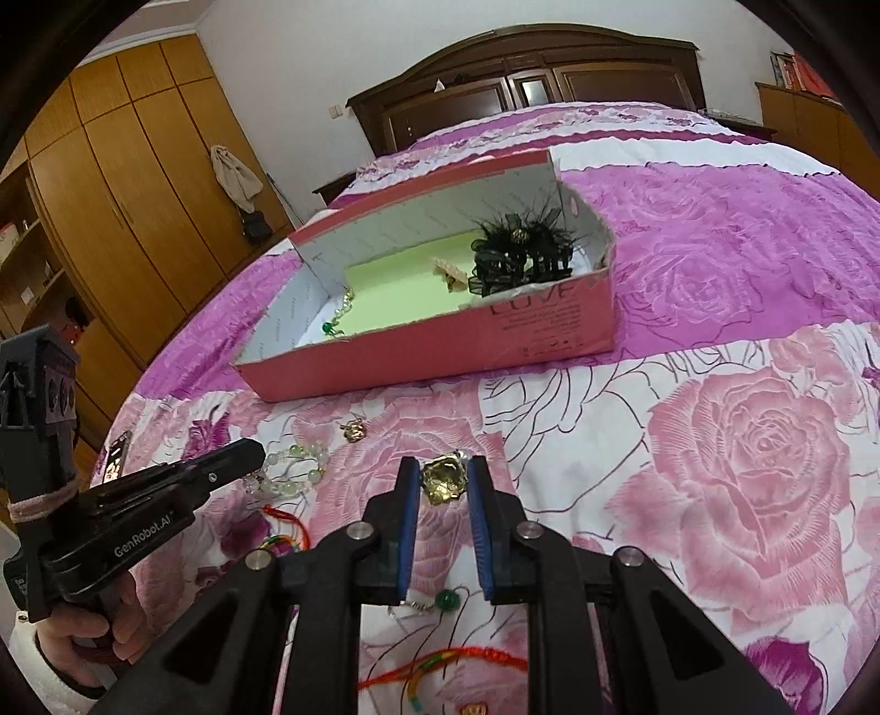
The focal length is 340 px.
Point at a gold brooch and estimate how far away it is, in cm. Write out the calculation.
Pixel: (443, 480)
Edges: (441, 455), (452, 501)
Size in pixels = sqrt((452 - 441)^2 + (501 - 455)^2) = 47 px
Real size ≈ 1.8 cm
Distance = focal length * real size / size in pixels = 340 * 1.8 / 47 = 13.0 cm
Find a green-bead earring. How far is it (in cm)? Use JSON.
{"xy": [446, 600], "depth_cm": 11.4}
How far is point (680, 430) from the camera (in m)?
0.12
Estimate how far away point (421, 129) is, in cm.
147.4
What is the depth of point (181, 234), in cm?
138.4
